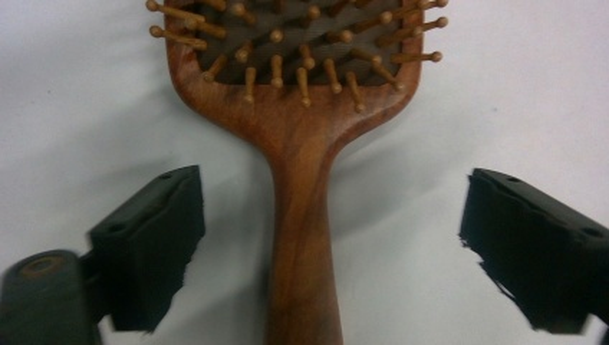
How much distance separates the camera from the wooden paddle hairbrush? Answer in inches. 3.8 in
